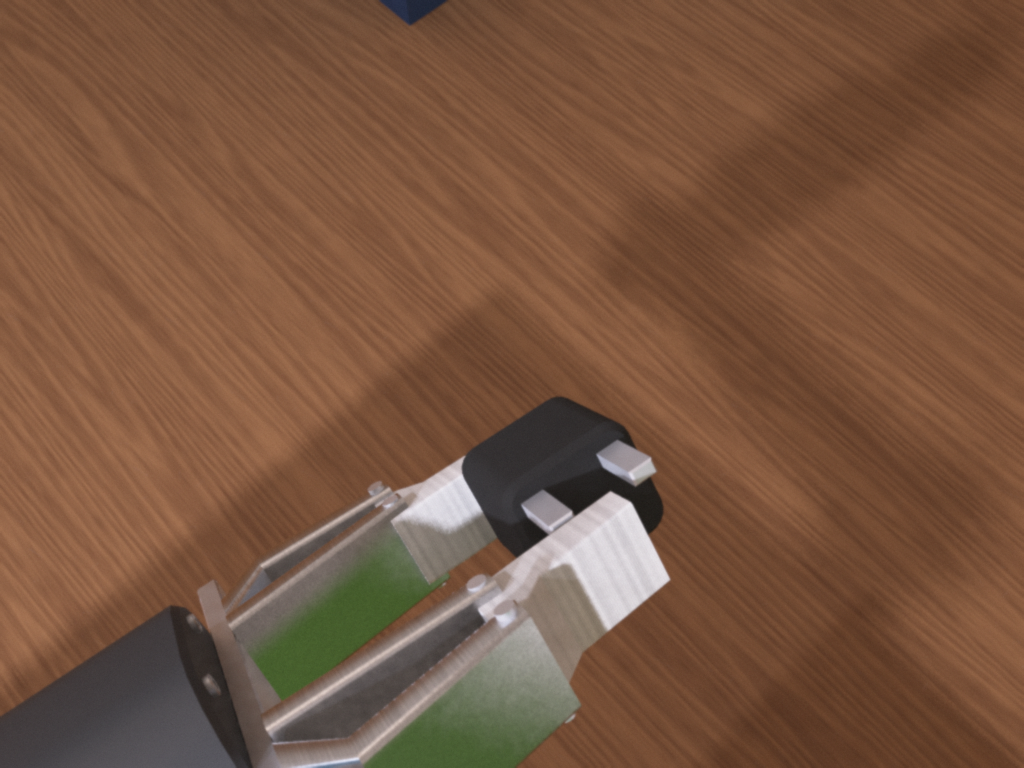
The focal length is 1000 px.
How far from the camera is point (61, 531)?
1237 millimetres

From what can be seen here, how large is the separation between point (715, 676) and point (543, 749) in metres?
0.213

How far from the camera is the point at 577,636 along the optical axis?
0.697 feet

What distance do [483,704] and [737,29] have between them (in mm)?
1574

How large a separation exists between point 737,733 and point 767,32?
106.4 cm

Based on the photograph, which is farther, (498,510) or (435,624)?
(498,510)

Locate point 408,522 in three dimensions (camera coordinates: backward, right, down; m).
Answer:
(-0.265, -0.027, 0.036)

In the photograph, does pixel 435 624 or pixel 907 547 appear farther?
pixel 907 547

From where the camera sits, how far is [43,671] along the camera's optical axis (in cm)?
116.2

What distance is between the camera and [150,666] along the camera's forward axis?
0.687 feet

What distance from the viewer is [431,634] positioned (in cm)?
20.4

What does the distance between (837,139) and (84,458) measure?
1.144 m

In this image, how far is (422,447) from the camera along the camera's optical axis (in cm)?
128.0

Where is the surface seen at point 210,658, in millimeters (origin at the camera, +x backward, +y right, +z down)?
(-232, -70, 63)

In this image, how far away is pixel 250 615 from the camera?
248 mm

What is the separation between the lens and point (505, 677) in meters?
0.191

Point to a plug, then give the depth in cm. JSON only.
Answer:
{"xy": [557, 470], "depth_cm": 23.9}
